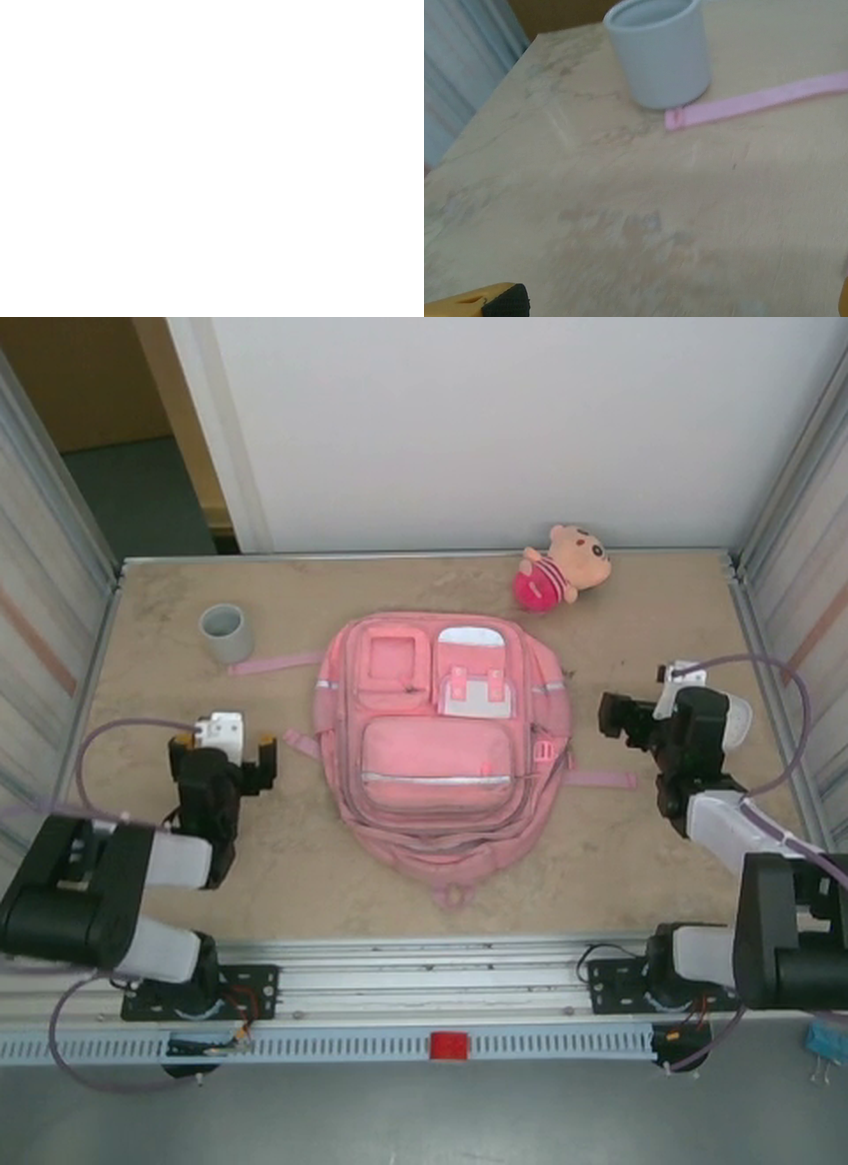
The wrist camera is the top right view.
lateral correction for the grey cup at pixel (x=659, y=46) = left
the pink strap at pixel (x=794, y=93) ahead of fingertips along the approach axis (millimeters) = 185
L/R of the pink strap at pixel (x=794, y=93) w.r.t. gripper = right
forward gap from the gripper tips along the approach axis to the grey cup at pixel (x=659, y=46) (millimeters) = 172
